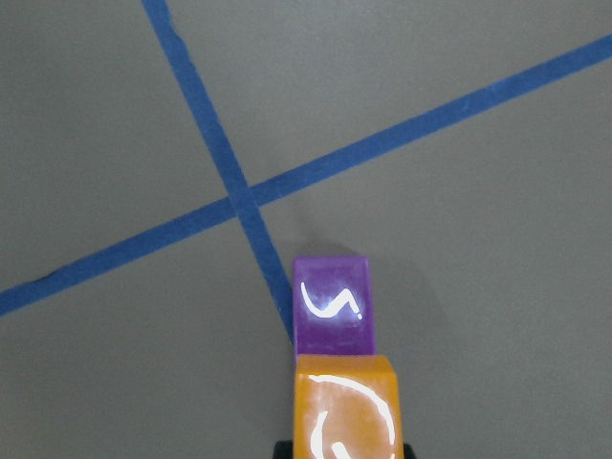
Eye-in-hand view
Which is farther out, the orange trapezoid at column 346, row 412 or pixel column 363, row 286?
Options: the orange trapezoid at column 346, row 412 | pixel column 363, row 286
pixel column 363, row 286

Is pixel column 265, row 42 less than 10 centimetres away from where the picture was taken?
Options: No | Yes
No

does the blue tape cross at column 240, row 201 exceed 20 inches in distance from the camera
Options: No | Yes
No

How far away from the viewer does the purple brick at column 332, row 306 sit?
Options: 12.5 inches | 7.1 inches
7.1 inches

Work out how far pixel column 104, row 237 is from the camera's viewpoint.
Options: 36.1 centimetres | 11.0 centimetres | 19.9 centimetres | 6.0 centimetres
19.9 centimetres

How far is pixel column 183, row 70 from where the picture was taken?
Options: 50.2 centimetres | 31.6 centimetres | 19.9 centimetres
19.9 centimetres

